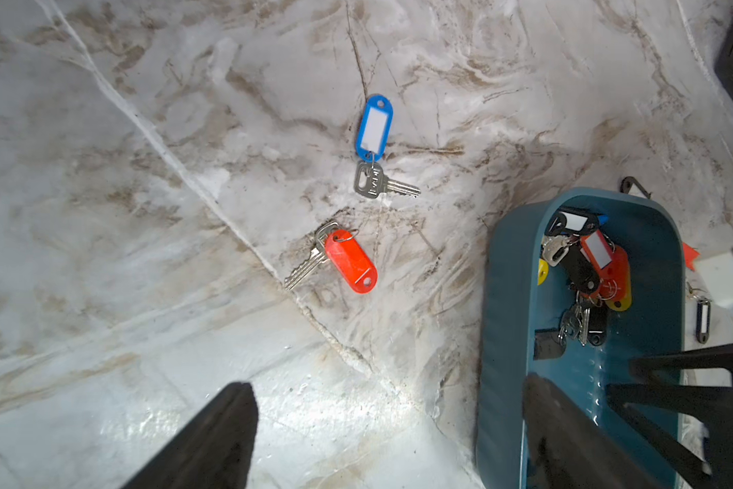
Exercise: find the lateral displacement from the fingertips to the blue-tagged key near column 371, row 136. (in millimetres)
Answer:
Looks like 14 millimeters to the left.
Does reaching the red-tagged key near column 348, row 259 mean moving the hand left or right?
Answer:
Left.
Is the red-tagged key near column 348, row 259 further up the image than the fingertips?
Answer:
Yes.
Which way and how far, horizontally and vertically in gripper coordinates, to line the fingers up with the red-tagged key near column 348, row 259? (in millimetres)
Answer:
Go 29 millimeters to the left and 54 millimeters down.
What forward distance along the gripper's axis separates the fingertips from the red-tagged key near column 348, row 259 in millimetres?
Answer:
133 millimeters.
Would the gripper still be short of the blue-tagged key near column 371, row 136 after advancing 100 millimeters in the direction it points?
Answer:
Yes.
